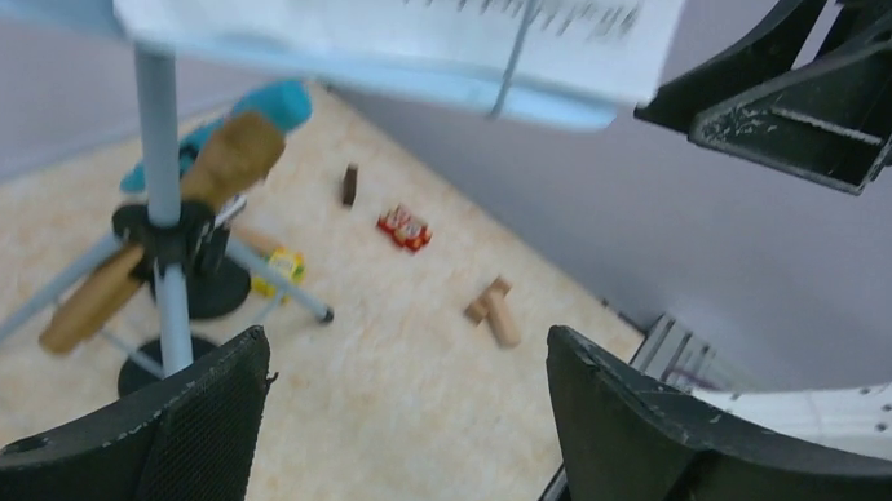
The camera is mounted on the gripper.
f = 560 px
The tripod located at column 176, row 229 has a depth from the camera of 35.0 cm.
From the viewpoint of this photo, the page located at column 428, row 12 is 20.9 cm away.
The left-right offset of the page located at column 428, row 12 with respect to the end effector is 0.7 cm to the right.
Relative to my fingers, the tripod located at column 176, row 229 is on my left.
